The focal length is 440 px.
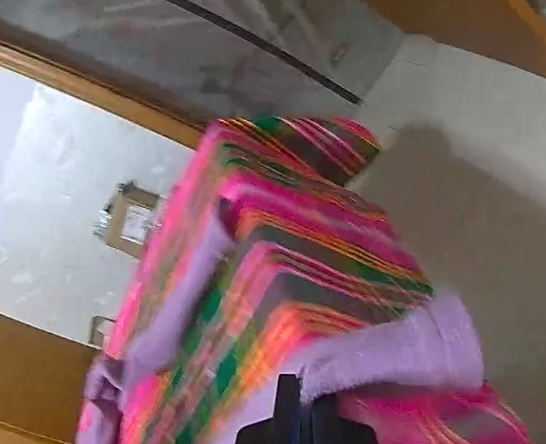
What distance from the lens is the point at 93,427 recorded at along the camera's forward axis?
1.578 feet

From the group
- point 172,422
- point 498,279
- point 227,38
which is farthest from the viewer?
point 227,38

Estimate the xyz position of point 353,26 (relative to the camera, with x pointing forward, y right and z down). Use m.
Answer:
(1.707, 0.323, -0.836)

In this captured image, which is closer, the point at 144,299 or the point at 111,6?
the point at 144,299

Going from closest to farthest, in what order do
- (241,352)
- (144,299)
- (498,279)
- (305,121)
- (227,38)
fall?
(241,352), (144,299), (305,121), (498,279), (227,38)

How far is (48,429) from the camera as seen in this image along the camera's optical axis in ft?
3.985

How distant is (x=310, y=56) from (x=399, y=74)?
372 millimetres

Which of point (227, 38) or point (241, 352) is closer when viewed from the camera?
point (241, 352)

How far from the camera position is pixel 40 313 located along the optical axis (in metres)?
1.616

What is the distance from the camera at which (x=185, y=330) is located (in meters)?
0.376

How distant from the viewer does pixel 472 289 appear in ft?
3.182

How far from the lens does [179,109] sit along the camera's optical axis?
1.692m

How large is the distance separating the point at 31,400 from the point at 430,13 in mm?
1849

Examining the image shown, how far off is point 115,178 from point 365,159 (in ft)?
3.254

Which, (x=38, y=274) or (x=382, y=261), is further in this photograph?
(x=38, y=274)

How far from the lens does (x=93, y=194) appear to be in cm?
149.3

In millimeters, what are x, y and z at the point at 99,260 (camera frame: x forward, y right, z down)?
(1589, -666, 135)

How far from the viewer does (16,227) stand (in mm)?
1461

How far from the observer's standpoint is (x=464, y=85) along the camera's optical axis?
128.4cm

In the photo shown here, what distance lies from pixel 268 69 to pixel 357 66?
1.276 ft

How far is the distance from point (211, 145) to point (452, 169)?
2.716 feet

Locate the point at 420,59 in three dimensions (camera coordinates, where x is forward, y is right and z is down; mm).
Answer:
(1582, 566, -653)

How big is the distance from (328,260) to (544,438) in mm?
682
